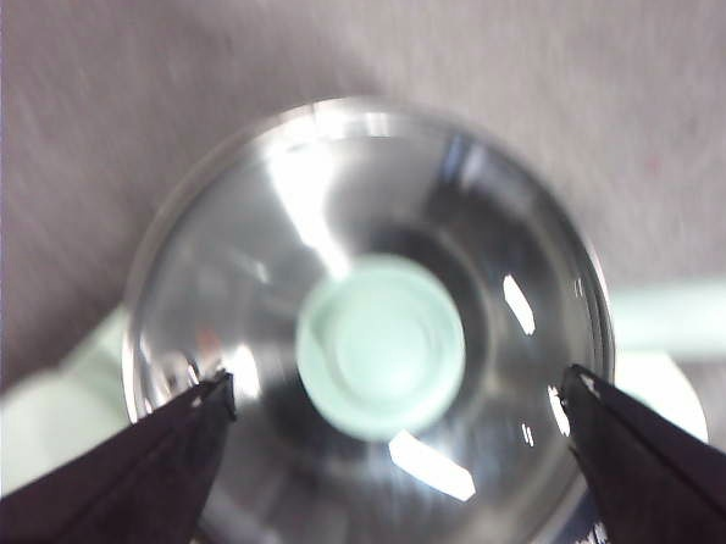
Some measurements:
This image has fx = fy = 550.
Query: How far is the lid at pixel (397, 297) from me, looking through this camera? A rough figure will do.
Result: ~145 mm
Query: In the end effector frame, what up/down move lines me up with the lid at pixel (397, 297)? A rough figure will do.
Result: 9 mm up
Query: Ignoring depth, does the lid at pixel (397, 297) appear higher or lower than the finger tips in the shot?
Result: higher
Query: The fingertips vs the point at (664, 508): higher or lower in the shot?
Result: higher
